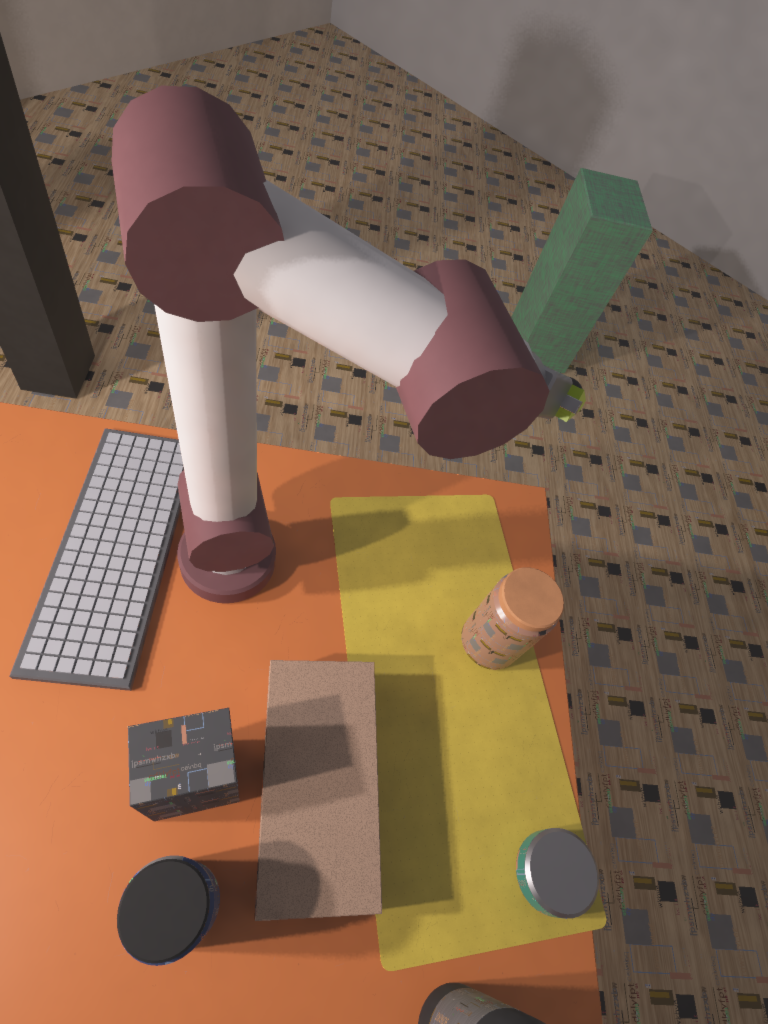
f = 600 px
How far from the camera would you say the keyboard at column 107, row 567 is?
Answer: 75.8cm
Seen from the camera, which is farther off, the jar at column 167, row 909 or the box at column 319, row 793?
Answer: the box
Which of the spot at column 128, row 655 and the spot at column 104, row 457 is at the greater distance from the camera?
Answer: the spot at column 104, row 457
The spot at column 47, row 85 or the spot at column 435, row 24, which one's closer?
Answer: the spot at column 47, row 85
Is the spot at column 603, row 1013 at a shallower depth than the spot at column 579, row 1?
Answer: yes
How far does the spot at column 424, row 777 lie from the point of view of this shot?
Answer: 71.1cm
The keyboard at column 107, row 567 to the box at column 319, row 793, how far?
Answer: 38.1cm
